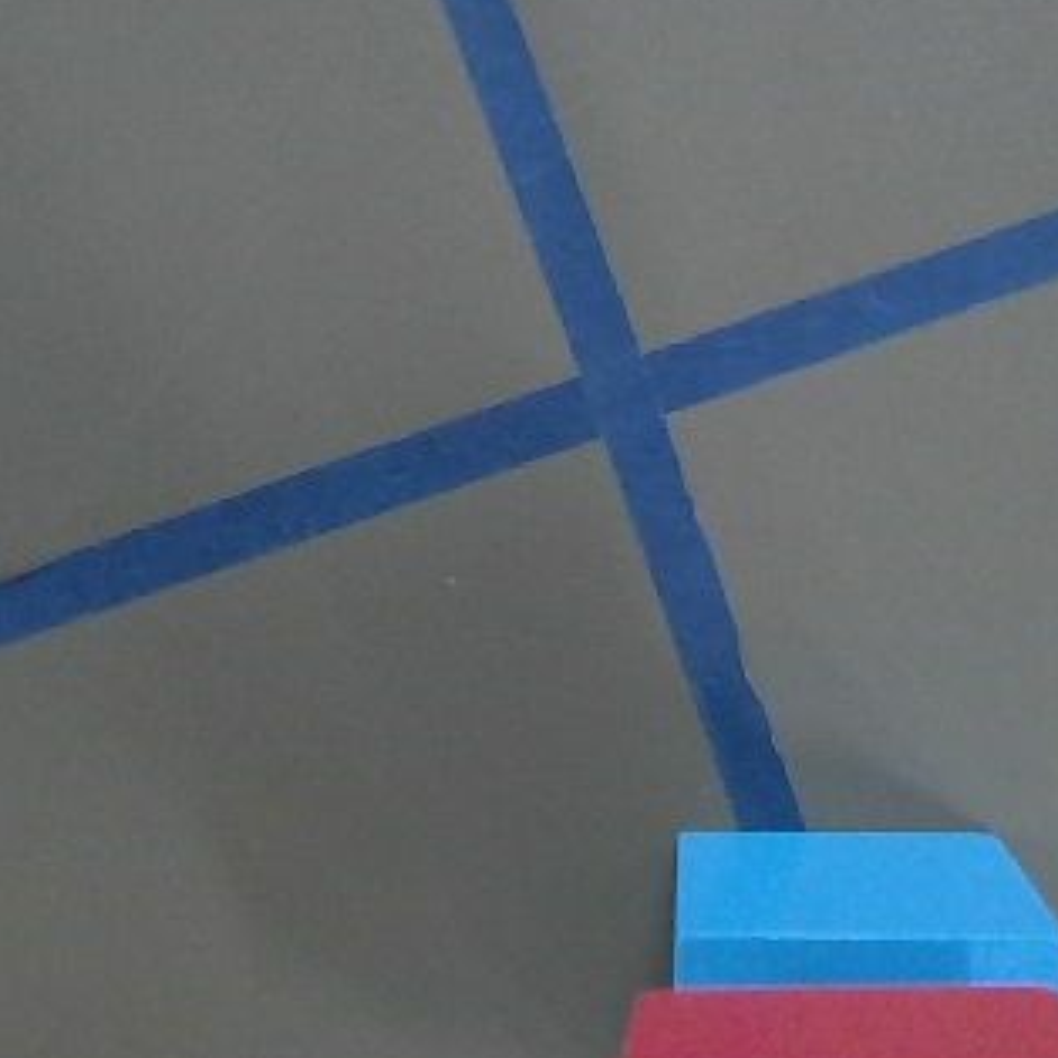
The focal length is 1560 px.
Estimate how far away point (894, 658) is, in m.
0.24
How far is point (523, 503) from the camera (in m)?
0.24
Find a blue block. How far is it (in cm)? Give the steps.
Location: (776, 908)
Edges: (679, 907), (1053, 913)
Apparent span = √((1053 − 679)² + (913 − 907)²) = 374 px
Actual span ≈ 4.9 cm
Distance = focal length × actual span ÷ apparent span = 1560 × 4.9 ÷ 374 = 20.4 cm
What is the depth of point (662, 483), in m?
0.24
